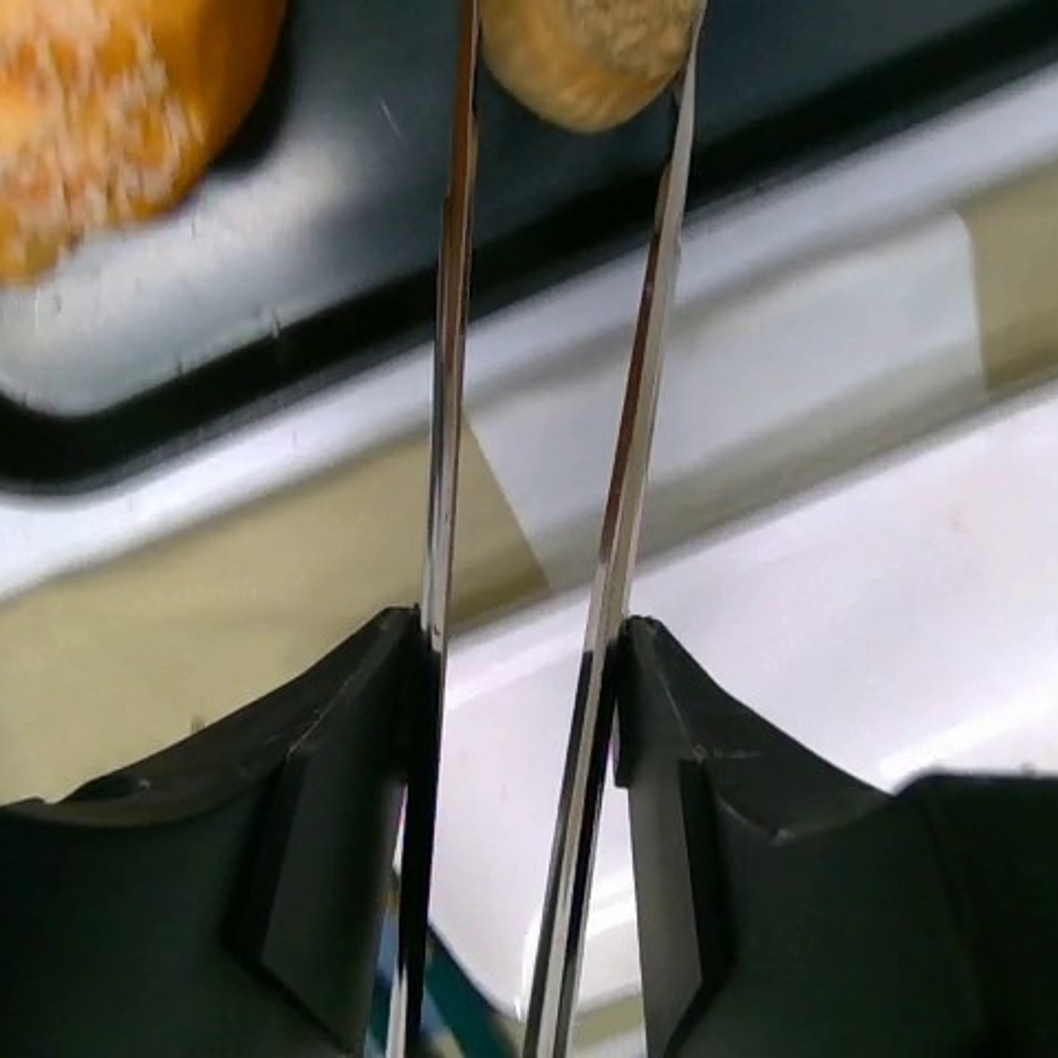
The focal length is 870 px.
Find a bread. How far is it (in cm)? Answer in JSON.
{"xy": [585, 65], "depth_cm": 16.1}
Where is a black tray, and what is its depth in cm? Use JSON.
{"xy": [805, 78], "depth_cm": 20.9}
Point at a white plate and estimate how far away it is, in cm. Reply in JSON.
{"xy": [957, 605], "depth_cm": 26.5}
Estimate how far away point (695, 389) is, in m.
0.230
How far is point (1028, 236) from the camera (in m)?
0.226
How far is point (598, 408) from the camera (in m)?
0.227
